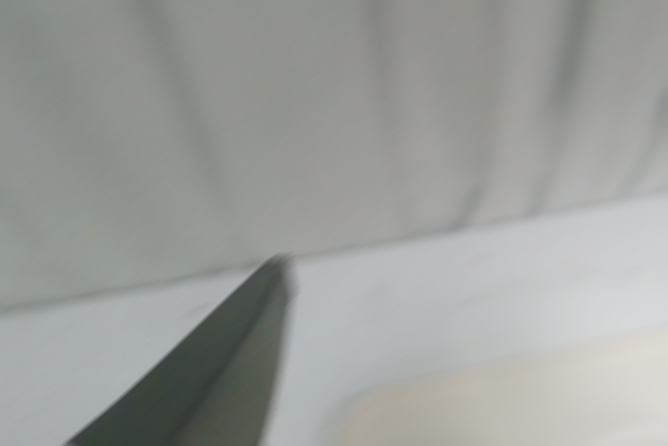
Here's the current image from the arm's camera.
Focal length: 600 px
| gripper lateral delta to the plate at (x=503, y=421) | right 0.044 m |
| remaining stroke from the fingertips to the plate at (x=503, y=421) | 0.139 m |
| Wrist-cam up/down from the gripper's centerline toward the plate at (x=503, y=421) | down |
